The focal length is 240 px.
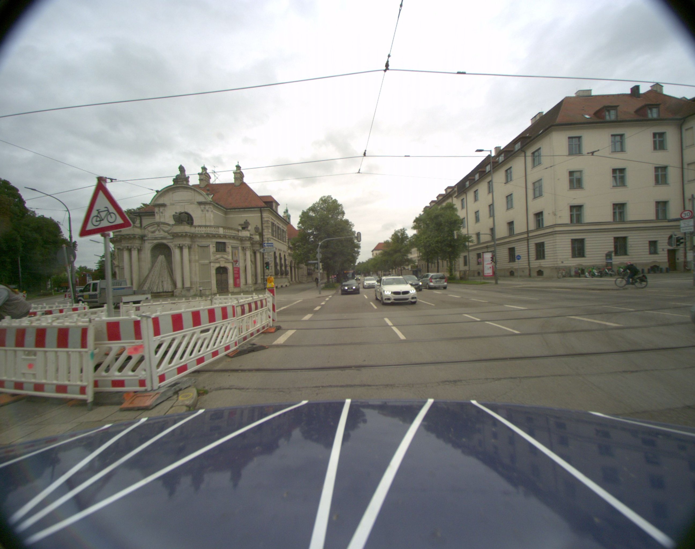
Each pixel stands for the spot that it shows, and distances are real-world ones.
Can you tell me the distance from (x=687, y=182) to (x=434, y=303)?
40.1m

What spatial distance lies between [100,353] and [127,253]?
108ft

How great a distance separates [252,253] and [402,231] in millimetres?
51709

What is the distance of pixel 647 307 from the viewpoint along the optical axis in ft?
33.4

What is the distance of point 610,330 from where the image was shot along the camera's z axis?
6.65 m

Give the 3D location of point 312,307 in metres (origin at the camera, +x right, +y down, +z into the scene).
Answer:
(-2.12, 1.76, 14.30)

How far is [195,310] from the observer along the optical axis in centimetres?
724

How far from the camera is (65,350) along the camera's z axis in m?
2.94

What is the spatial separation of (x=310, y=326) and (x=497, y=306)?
30.7ft

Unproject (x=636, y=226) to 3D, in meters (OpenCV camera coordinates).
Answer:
(34.64, -6.16, 29.39)

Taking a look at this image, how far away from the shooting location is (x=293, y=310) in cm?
1333

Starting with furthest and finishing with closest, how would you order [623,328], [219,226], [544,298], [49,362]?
[219,226], [544,298], [623,328], [49,362]

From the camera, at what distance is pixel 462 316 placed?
31.8 feet

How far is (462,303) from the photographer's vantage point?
13627 mm

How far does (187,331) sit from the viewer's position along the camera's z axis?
379 centimetres

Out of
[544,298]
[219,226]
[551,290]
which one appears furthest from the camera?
[219,226]

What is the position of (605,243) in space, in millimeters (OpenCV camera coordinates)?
(30932, -4077, 29401)

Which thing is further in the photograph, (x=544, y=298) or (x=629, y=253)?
(x=629, y=253)

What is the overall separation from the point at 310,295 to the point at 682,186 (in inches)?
1796

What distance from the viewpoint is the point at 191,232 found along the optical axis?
92.7 feet

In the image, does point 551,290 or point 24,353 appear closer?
point 24,353

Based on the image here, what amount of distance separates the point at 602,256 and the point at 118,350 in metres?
42.8

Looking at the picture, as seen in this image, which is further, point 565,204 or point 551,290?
point 565,204
